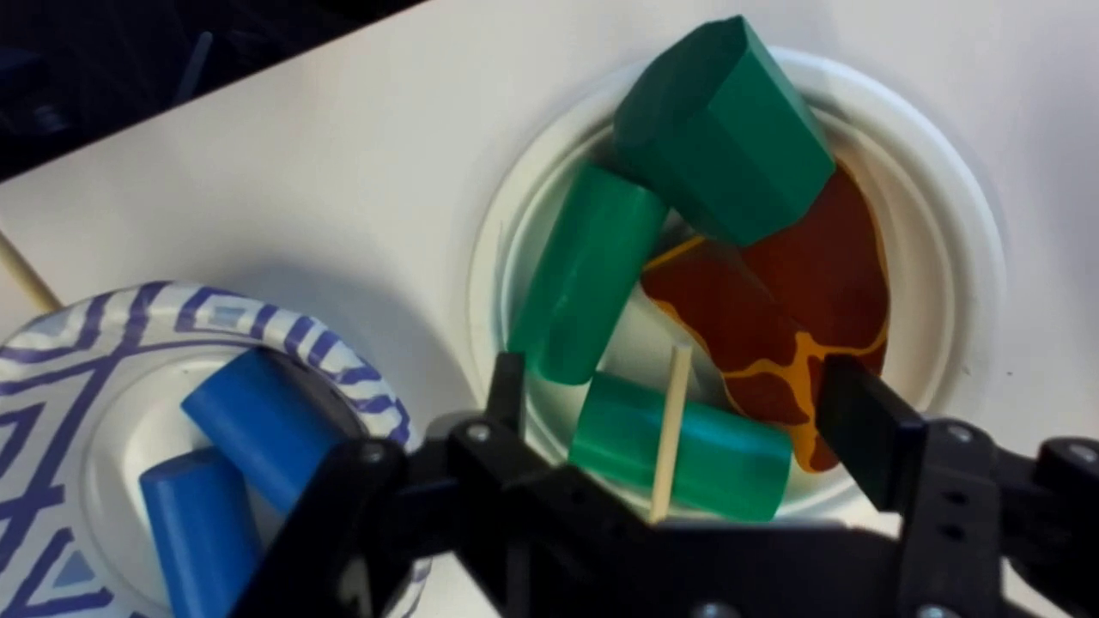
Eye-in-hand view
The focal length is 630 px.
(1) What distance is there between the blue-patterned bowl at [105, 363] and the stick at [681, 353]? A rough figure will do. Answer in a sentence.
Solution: My estimate is 0.18 metres.
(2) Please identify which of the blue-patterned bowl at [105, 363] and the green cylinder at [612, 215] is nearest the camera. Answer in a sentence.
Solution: The green cylinder is in front.
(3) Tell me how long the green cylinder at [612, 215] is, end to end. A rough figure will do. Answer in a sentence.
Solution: It's about 0.06 metres long.
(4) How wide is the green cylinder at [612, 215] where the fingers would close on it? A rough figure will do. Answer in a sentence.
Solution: It measures about 0.03 metres.
